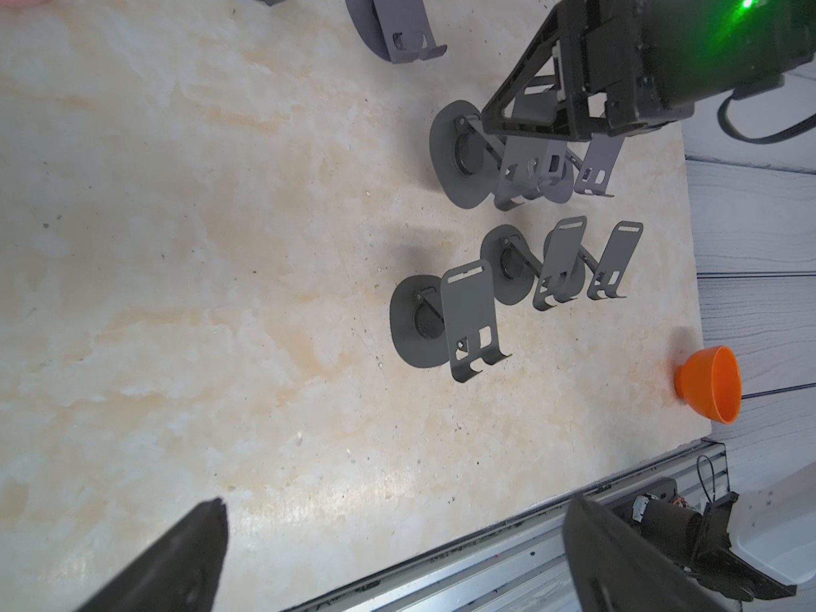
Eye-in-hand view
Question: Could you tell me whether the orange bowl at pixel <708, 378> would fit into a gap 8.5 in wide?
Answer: yes

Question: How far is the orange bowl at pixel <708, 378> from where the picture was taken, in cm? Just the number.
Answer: 53.7

